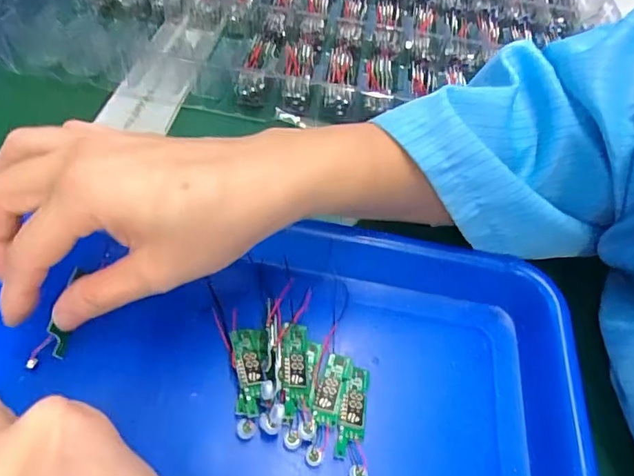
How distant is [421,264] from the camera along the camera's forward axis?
0.889 feet

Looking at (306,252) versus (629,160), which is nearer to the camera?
(629,160)

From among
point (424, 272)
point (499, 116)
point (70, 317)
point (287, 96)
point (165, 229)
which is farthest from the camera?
point (287, 96)

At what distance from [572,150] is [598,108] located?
0.91 inches

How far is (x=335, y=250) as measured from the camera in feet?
0.90

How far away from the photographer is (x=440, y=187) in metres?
0.24

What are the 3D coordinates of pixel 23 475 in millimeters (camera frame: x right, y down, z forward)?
(-73, 59, 129)

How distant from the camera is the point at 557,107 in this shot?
244 millimetres

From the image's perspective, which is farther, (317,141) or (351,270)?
(351,270)

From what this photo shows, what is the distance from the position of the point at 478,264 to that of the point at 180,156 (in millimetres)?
166

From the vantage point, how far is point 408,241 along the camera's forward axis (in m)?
0.27

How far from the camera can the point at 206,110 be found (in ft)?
1.19

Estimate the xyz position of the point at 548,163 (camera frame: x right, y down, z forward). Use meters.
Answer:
(0.123, -0.039, 0.249)

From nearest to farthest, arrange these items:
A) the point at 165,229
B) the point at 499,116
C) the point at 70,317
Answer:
the point at 165,229 < the point at 70,317 < the point at 499,116

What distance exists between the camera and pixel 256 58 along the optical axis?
0.38 m

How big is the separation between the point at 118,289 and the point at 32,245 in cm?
3.7

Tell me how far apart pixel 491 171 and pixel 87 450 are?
197 millimetres

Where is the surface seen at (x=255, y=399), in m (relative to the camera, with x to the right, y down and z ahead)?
(-0.027, 0.072, 0.226)

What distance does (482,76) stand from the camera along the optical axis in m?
0.28

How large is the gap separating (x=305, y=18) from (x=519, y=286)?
287 mm

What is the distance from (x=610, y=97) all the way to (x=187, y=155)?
20.2 cm

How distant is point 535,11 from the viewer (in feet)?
1.52

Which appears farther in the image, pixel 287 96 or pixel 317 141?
pixel 287 96
